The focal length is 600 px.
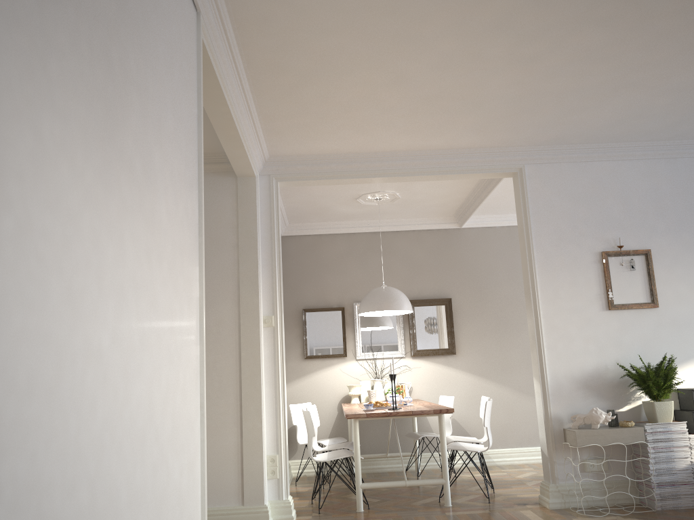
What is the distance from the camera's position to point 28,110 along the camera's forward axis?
109 centimetres

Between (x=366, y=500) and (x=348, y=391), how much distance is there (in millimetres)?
1967

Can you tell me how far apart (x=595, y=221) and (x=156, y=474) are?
4.13m

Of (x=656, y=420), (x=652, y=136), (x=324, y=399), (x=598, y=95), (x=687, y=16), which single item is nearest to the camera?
(x=687, y=16)

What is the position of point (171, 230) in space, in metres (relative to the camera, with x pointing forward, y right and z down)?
(2.06, -0.60, -0.13)

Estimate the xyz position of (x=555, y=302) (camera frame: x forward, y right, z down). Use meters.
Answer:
(4.72, 1.64, 0.26)

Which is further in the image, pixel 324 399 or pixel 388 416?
pixel 324 399

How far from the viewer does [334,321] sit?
22.2ft

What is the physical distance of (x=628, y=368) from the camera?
464 cm

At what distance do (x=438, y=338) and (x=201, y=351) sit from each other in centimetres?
467

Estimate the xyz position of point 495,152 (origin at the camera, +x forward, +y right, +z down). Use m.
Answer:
(4.84, 1.19, -0.95)

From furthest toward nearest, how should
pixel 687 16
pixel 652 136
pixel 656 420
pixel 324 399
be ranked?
1. pixel 324 399
2. pixel 652 136
3. pixel 656 420
4. pixel 687 16

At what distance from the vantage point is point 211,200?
4.66 metres

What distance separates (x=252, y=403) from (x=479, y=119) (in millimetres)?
2618

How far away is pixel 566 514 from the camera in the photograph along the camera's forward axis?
13.9ft

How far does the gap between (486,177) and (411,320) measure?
228cm

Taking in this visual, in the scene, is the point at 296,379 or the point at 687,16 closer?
the point at 687,16

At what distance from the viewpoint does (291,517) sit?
4.36 m

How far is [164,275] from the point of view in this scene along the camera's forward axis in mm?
1945

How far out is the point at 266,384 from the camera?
14.9 feet

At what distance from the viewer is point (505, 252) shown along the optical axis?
22.9 feet

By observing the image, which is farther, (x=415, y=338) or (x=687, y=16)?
(x=415, y=338)

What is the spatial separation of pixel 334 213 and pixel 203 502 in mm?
4500
